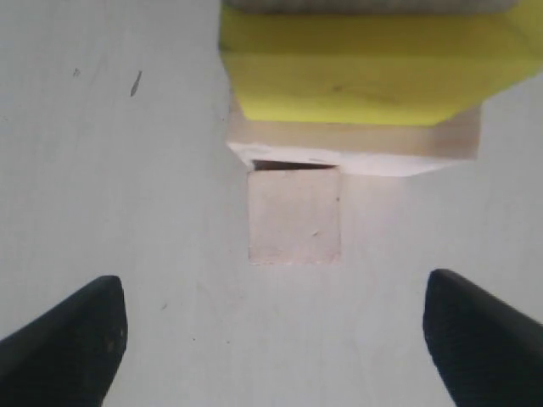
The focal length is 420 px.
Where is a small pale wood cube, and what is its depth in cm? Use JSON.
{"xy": [293, 203], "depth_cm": 17.7}
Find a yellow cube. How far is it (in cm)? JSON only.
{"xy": [370, 69], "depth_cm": 8.1}
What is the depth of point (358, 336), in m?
0.21
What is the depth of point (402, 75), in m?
0.08
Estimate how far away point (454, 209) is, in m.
0.21
